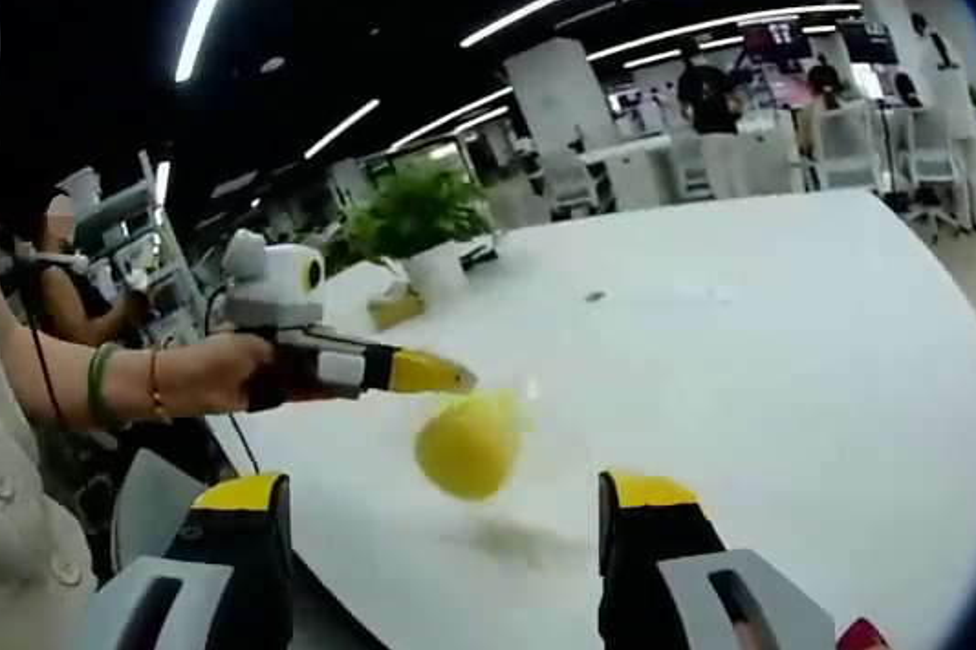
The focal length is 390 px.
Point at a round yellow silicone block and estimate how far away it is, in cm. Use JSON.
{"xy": [467, 444], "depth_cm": 27.1}
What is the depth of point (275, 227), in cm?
543.6
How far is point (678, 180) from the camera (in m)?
2.660
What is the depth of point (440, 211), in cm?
89.8
